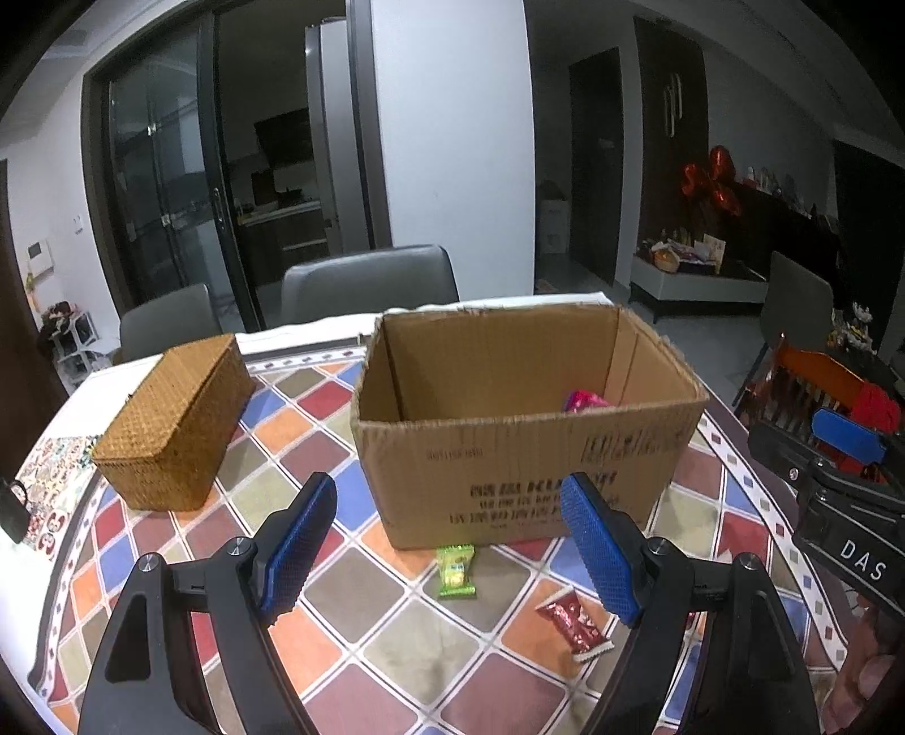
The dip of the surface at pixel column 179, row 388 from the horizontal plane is 0 deg.
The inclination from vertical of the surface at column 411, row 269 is 28 deg.
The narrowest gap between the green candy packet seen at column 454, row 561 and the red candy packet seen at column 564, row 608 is 0.049 m.
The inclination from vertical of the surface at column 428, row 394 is 0 deg.
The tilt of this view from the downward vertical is 56 deg.
